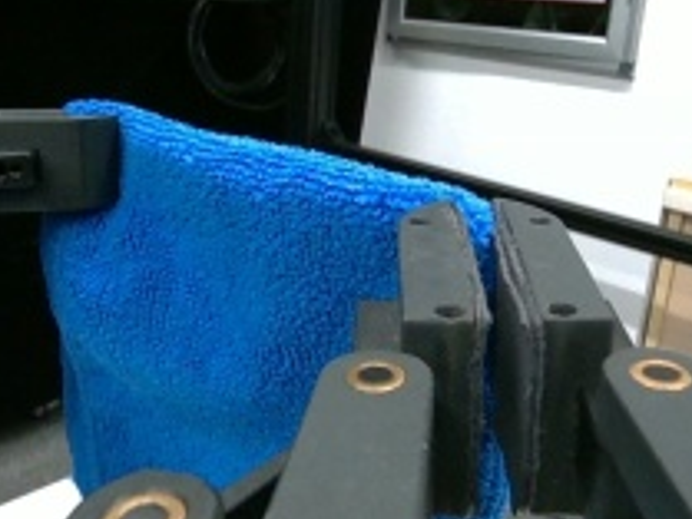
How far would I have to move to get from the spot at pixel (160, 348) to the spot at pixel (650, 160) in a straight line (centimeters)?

The direct distance between the spot at pixel (160, 348) and the spot at pixel (650, 160) works out to 134cm.

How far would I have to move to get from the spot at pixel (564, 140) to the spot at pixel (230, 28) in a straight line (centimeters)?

The direct distance between the spot at pixel (564, 140) and the spot at pixel (230, 28) works out to 76cm.

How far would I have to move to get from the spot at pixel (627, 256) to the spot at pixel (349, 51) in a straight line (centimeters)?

The direct distance between the spot at pixel (627, 256) and the spot at pixel (349, 51) works out to 73cm.

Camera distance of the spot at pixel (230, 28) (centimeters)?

From the viewpoint of this photo, the spot at pixel (230, 28) is 157cm away.

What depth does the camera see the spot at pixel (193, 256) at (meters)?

The spot at pixel (193, 256) is at a depth of 0.17m.

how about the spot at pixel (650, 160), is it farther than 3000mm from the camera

no

